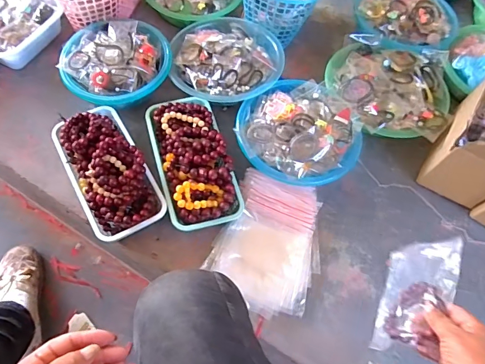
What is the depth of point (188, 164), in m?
0.65
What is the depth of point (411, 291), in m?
0.51
